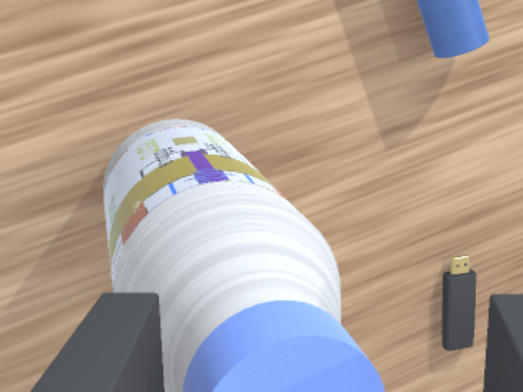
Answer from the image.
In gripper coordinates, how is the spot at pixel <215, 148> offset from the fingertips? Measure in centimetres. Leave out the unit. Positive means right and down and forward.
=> (-3.0, -1.1, 8.3)
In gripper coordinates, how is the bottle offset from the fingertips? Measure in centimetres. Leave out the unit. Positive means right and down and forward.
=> (-1.4, -0.7, 0.4)
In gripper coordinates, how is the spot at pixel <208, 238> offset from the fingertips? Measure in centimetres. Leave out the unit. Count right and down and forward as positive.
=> (-2.2, -1.2, 2.0)
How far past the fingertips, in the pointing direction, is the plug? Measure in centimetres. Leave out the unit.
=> 15.1
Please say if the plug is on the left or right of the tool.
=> right
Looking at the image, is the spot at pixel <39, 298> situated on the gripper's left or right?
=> left
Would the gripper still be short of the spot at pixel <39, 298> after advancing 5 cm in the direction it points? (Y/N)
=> Y.
